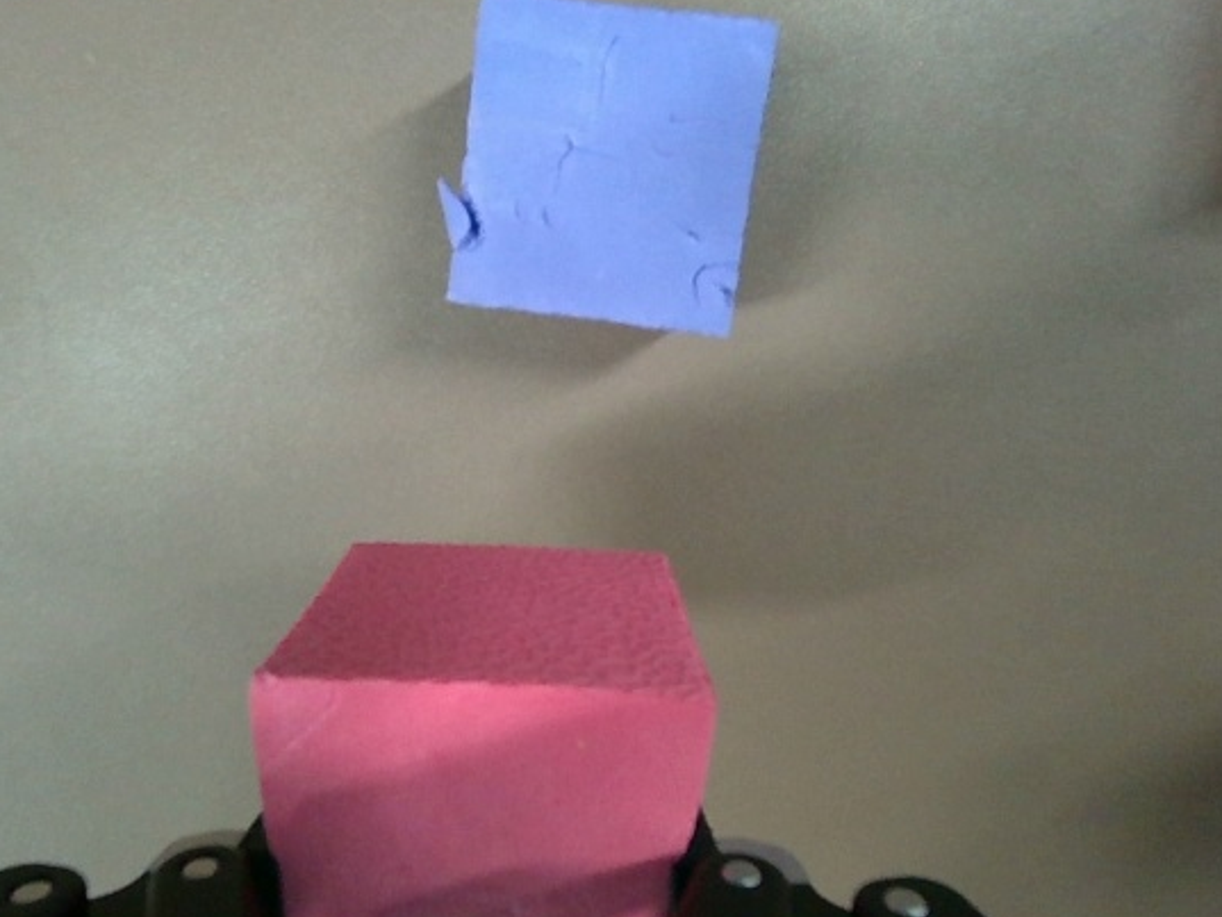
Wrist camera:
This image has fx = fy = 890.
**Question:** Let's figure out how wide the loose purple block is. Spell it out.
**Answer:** Six centimetres

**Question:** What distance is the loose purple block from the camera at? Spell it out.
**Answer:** Eighteen centimetres

